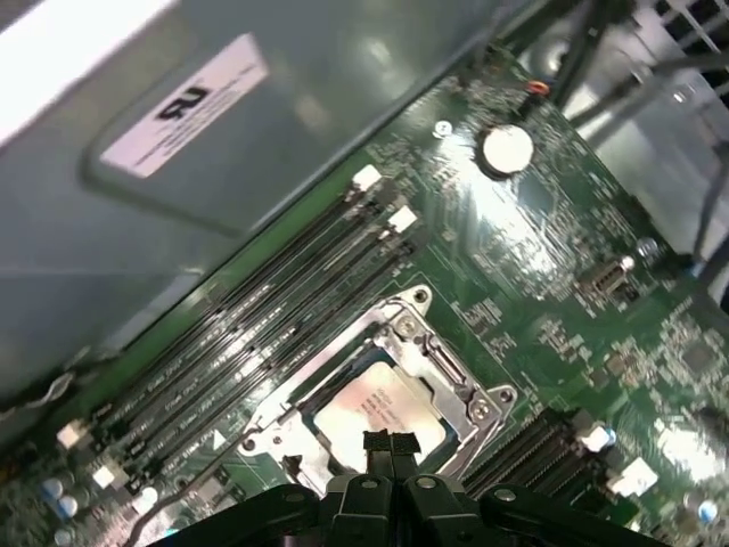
I need to know which is nearer the camera, point 533,466 or point 52,316.
Point 52,316 is in front.
What is the distance between the camera and point 377,302 in centimeters? Round it.
Point 377,302 sits about 19 cm away.
Point 265,50 — depth in centimeters? Round it.
Approximately 8 cm.
Along the viewing direction, how far away is point 273,138 in centimeters? Round it.
The depth is 12 cm.
